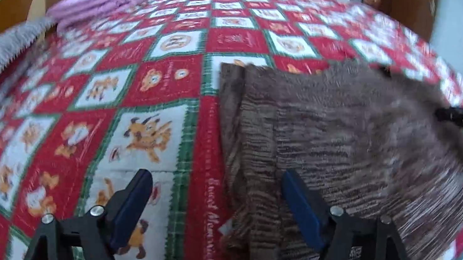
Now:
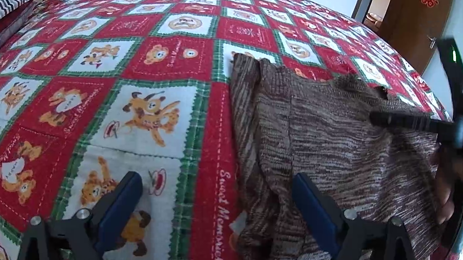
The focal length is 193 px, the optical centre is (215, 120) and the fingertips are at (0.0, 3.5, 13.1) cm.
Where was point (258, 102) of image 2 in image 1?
[242, 109]
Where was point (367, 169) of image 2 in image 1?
[367, 164]
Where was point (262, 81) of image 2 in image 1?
[245, 88]
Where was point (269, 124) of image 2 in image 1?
[252, 129]
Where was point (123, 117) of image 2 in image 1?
[124, 142]
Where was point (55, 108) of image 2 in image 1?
[66, 141]
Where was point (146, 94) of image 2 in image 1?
[144, 119]
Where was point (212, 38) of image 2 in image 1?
[201, 53]
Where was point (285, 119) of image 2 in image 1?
[270, 122]
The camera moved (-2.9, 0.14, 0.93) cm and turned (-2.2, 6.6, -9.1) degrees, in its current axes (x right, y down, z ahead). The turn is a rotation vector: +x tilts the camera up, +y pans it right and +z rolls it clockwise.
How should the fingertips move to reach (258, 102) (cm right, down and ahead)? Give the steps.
Match in image 1: (242, 109)
Lens distortion: small
Without the rotation = (242, 109) rotated by (2.2, -6.6, 9.1) degrees = (222, 104)
Disparity in x = 222 - 258 = -36 px
Pixels from centre = 222 - 215 = 7 px
Depth = (focal length × move right - pixels from centre × move ahead) / disparity = (193 × (-2.9) - 7 × 0.93) / (-36) = (-559.7 - 6.51) / (-36) = -566.21 / (-36) = 15.7 cm
Right of the camera = (x - centre x) × depth / focal length = (258 - 215) × 15.7 / 193 = 3.5 cm
Down from the camera = (y - centre y) × depth / focal length = (102 - 120) × 15.7 / 193 = -1.5 cm
From the fingertips = (right, down, depth) - fingertips = (3.5, -1.5, 15.7) - (0.0, 3.5, 13.1) = (3.5, -5.0, 2.6) cm
Between the fingers? no
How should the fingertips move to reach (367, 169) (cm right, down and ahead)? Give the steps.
Match in image 1: (367, 164)
Lens distortion: too large to triangulate
Depth by eye ≈ 12.3 cm
Right of the camera ≈ 13.0 cm
Down from the camera ≈ 4.2 cm
From the fingertips = (right, down, depth) - fingertips = (13.0, 4.2, 12.3) - (0.0, 3.5, 13.1) = (13.0, 0.7, -0.8) cm
Between the fingers? no
